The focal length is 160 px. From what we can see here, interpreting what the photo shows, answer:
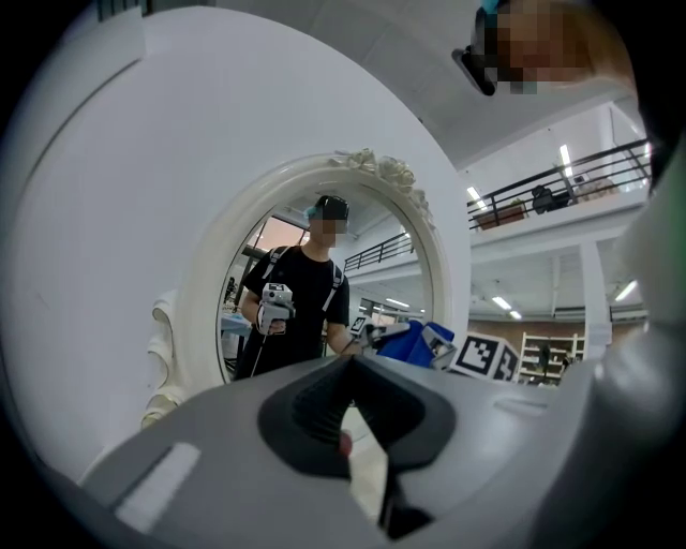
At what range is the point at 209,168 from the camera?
182mm

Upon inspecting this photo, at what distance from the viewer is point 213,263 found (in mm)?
181

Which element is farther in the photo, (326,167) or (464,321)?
(464,321)

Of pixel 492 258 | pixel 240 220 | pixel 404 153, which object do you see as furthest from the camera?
pixel 492 258

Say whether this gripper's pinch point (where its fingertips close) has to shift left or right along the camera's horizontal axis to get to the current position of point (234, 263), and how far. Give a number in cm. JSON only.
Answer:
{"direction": "left", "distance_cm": 18.2}

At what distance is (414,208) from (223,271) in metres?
0.411

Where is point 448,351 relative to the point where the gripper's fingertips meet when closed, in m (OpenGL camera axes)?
(0.160, -0.074, -0.118)

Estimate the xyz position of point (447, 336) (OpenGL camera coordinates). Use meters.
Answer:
(0.210, -0.130, -0.296)

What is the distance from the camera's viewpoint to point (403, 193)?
34.9 centimetres

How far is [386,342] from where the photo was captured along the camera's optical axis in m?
0.395

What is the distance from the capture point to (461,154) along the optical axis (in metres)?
2.728

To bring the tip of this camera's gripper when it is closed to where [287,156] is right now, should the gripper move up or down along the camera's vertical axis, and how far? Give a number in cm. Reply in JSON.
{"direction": "up", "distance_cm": 26.1}

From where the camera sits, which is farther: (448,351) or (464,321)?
(464,321)

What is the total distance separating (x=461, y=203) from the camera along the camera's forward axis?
63.6 centimetres

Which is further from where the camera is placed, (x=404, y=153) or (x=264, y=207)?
(x=404, y=153)

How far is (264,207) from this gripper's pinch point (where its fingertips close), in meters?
0.234

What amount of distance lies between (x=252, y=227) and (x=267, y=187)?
0.221 feet

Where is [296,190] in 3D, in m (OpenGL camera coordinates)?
(-0.088, 0.145, -0.255)

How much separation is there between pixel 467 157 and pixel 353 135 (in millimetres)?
4225

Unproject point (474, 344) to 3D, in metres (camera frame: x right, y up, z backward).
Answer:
(0.187, -0.104, -0.191)

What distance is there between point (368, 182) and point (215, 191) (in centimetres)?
29.4

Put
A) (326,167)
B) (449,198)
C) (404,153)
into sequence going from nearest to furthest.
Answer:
(326,167) < (404,153) < (449,198)

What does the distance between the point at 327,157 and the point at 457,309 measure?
1.836 feet

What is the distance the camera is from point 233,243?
19.8 cm

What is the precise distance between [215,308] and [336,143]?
15.12 inches

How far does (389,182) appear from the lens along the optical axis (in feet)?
1.096

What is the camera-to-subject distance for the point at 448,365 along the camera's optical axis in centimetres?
20.6
